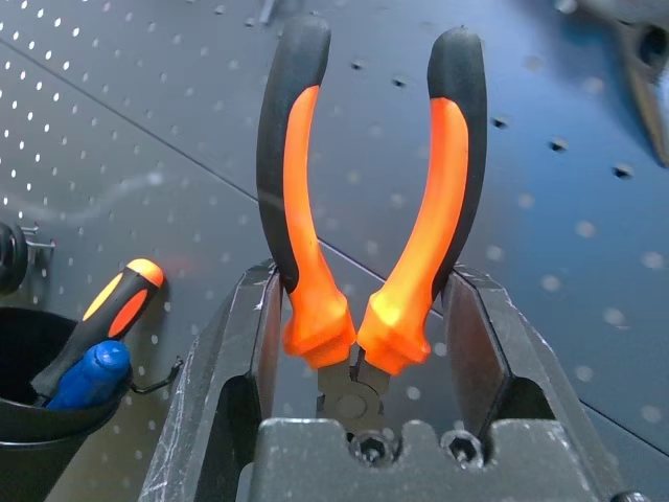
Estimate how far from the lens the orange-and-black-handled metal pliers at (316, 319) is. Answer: 123 millimeters.
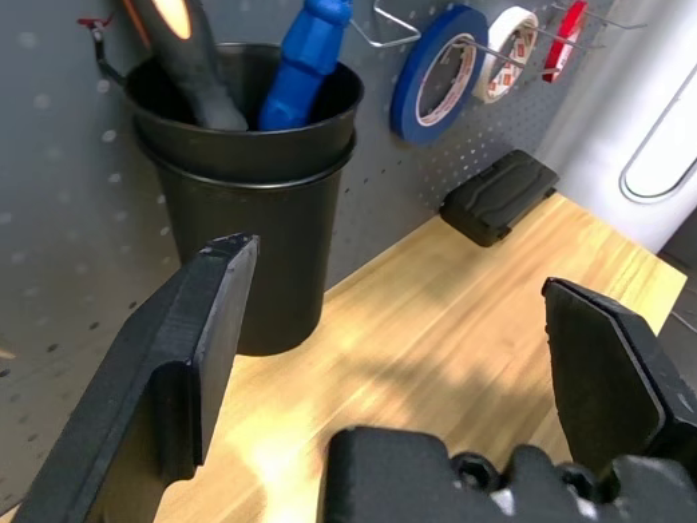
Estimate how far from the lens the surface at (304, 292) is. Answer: 231 millimeters.
